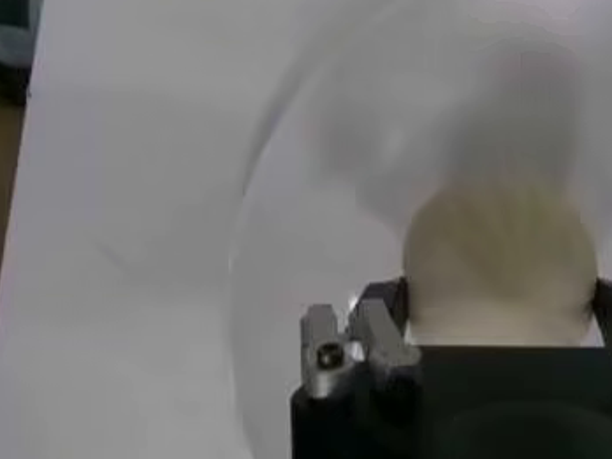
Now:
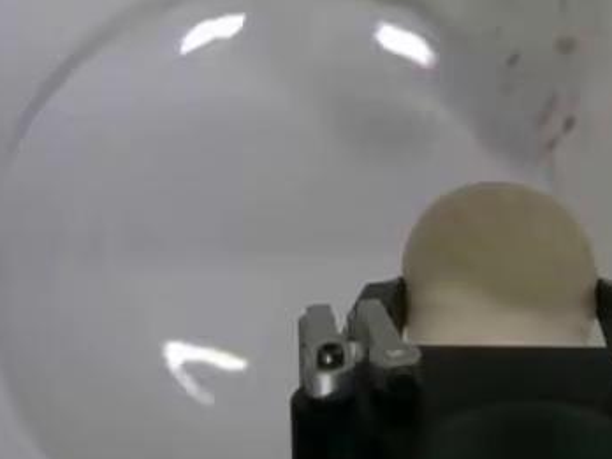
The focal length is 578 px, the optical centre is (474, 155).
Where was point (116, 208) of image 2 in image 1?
[379, 202]
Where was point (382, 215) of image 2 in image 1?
out of view
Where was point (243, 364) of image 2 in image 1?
hidden
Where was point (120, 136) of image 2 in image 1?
[399, 113]
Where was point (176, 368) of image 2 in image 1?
hidden
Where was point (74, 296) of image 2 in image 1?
[315, 302]
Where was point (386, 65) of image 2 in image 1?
out of view
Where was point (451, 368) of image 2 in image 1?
on the gripper
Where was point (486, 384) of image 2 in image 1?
on the gripper
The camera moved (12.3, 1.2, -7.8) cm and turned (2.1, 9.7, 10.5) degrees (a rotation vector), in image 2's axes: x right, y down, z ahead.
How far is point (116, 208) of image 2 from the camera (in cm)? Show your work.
Match in image 1: (379, 202)
Lens distortion: small
With the camera's turn undone = (379, 202) rotated by (-2.1, -9.7, -10.5) degrees = (287, 252)
Disparity in x = 287 - 116 = 171 px
Pixels from centre = 287 - 474 = -187 px
Depth = (focal length · move right - pixels from centre · move ahead) / disparity = (578 · 12.3 - (-187) · (-7.8)) / 171 = (7109.4 - 1458.6) / 171 = 5650.8 / 171 = 33.0 cm
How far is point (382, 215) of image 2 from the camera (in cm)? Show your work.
Match in image 1: out of view, so can't triangulate
Estimated depth ≈ 36.5 cm
